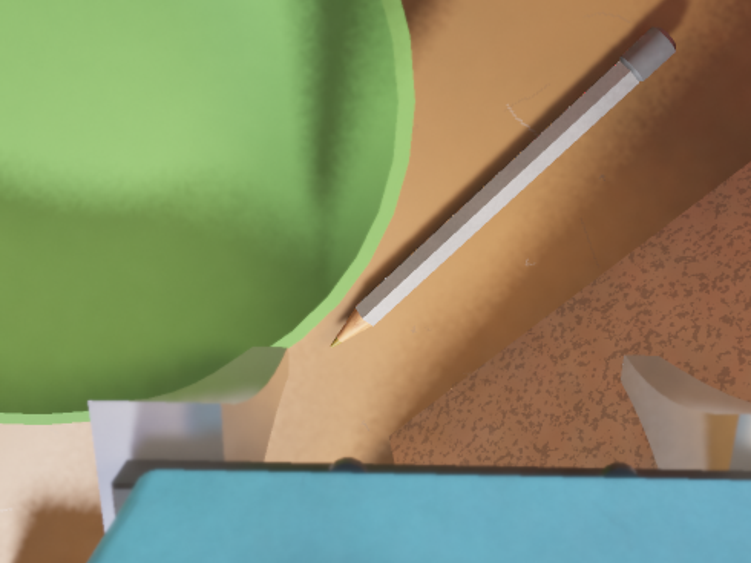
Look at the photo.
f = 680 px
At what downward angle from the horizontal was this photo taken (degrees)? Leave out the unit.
54
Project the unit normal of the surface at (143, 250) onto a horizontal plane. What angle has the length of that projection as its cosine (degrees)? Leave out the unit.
65
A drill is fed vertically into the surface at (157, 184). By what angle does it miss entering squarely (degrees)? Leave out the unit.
0
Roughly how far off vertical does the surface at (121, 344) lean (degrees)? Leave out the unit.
36
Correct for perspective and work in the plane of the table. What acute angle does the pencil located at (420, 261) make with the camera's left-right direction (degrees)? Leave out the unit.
46
